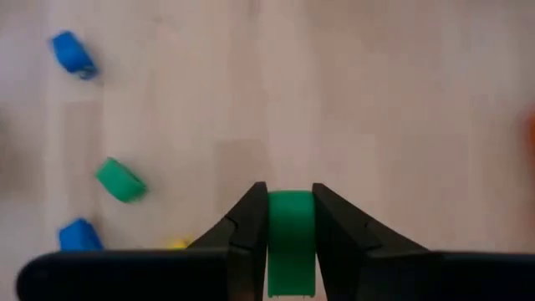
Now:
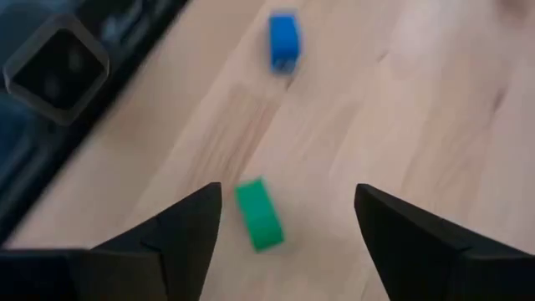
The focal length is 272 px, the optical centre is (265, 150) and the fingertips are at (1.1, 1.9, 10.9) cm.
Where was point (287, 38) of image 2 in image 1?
[73, 51]
